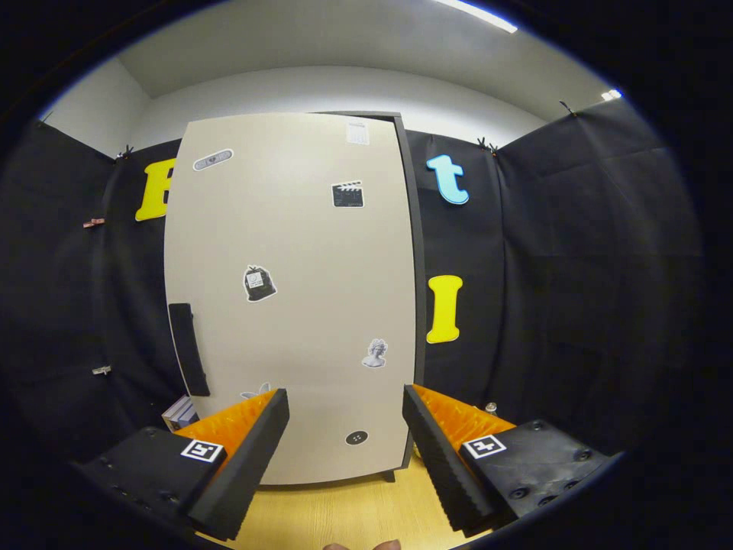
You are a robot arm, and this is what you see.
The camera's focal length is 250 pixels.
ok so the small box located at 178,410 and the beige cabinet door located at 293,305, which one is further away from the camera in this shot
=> small box
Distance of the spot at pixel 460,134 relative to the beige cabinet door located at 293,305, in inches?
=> 47.4
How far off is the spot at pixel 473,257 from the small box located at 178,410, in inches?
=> 45.3
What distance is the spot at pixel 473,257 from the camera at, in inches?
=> 37.4
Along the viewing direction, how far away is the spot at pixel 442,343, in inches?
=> 36.3
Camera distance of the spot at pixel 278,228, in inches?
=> 11.6
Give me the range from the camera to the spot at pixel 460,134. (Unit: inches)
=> 38.2
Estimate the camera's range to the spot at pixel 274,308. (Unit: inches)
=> 11.4
